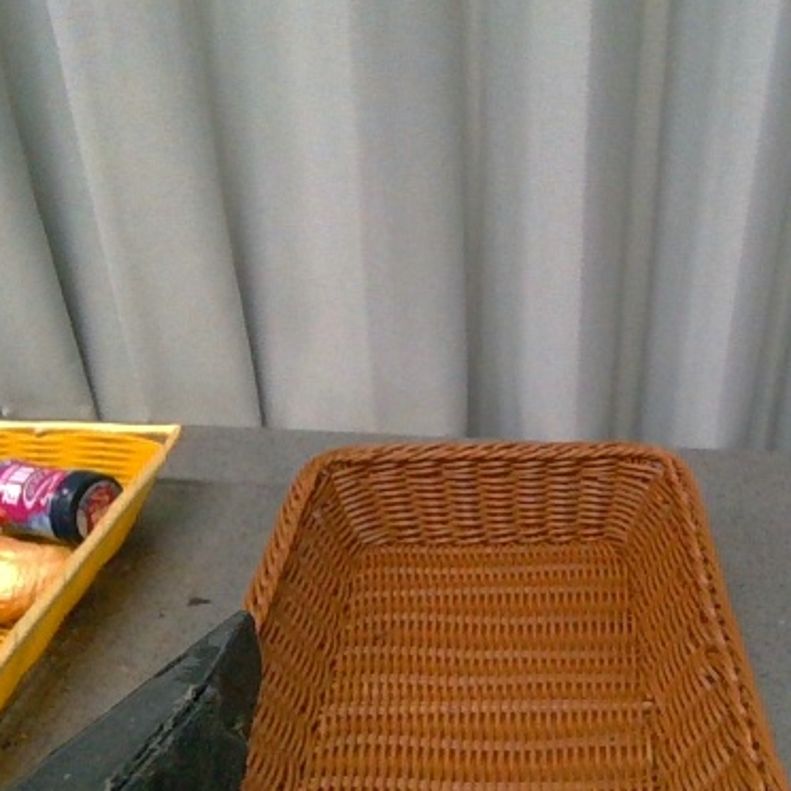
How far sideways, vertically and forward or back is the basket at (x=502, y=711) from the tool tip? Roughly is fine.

Move the gripper 19 millimetres left, 264 millimetres down and 230 millimetres forward.

